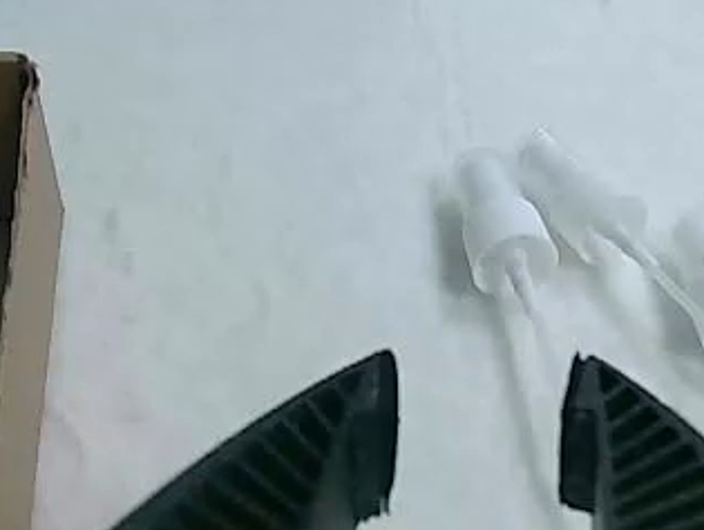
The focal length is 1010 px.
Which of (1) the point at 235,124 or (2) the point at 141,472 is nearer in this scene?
(2) the point at 141,472

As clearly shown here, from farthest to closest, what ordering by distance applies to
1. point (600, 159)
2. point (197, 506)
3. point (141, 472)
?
point (600, 159) > point (141, 472) > point (197, 506)

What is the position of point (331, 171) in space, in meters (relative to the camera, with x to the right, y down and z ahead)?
(-0.007, -0.032, 0.345)

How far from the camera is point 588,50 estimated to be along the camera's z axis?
1.300 ft

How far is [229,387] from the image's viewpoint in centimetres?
28.5

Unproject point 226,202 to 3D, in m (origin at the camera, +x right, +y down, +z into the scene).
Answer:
(-0.041, -0.021, 0.334)

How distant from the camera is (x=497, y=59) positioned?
1.280ft

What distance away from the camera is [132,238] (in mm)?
323

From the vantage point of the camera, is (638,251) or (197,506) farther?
(638,251)

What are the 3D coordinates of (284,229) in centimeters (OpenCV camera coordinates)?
(-2.1, -1.1, 32.6)

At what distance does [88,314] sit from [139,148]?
0.07 meters

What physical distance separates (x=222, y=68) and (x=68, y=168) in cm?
7.2

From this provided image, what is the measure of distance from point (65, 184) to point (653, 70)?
0.22 meters

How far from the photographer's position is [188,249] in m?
0.32

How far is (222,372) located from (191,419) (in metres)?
0.02

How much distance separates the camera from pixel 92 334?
0.30 metres

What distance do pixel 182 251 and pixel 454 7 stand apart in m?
0.17

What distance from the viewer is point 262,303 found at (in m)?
0.31

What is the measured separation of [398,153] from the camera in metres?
0.35

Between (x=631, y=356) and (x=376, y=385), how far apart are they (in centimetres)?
18.0

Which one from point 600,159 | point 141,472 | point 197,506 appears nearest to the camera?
point 197,506

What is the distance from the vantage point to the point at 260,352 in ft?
0.96

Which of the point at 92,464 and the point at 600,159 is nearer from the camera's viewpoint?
the point at 92,464
